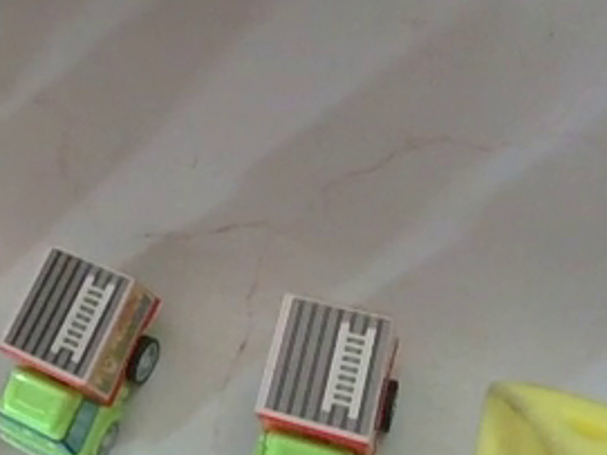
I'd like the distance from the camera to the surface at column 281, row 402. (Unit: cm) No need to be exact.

20 centimeters

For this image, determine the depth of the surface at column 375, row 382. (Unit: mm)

201 millimeters

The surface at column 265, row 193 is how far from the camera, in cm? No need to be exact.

26 centimeters

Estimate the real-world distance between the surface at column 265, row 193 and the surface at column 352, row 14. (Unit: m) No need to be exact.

0.07 meters

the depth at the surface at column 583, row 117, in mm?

259 millimeters

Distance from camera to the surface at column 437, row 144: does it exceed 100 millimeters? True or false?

true

